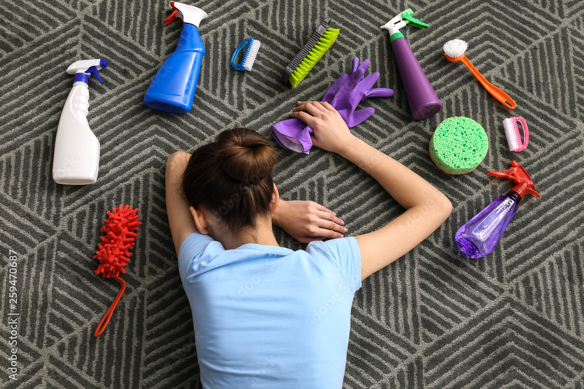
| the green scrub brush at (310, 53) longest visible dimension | 16.6 centimetres |
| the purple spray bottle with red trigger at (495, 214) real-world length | 20.8 centimetres |
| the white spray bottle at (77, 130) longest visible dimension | 25.5 centimetres |
